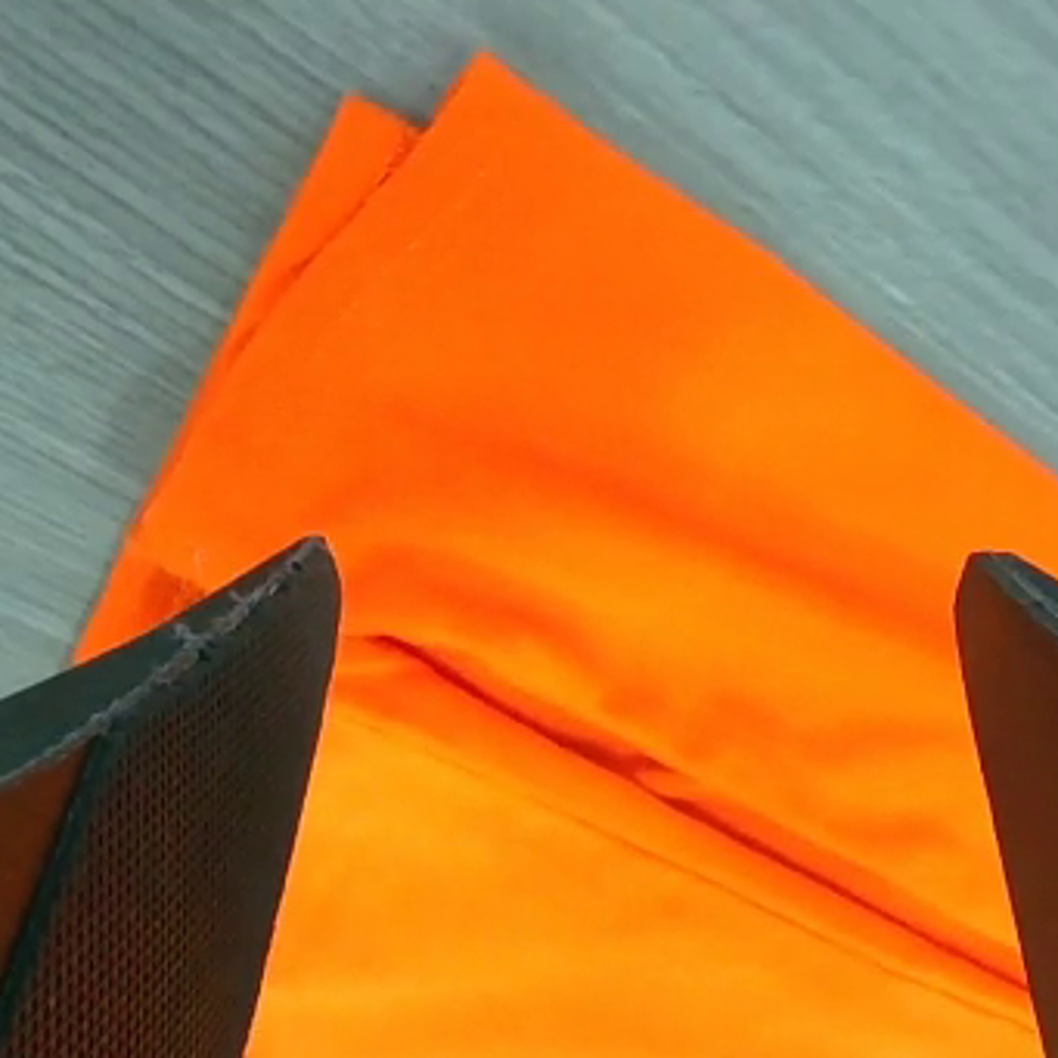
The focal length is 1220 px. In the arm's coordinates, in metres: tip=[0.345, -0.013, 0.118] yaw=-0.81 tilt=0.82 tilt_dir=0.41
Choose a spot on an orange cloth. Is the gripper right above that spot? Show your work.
Orange cloth: at (643, 898)
Where the gripper would land: (495, 473)
Gap right in the picture ≈ 0.031 m
Gap up in the picture ≈ -0.096 m
Picture right, in the arm's axes = (cos(yaw), sin(yaw)) = (cos(-0.81), sin(-0.81)) = (0.689, -0.724)
Picture up, in the arm's axes = (-sin(yaw), cos(yaw)) = (0.724, 0.689)
Move = gap right * picture right + gap up * picture up = 0.031 * (0.689, -0.724) + (-0.096) * (0.724, 0.689) = (-0.048, -0.089) m
New position = tip + move = (0.345, -0.013) + (-0.048, -0.089) = (0.297, -0.102) m
Length of the move = sqrt((-0.048)^2 + (-0.089)^2) = 0.101 m
Lined up (within 0.02 m)? 0.101 >= 0.02, so no
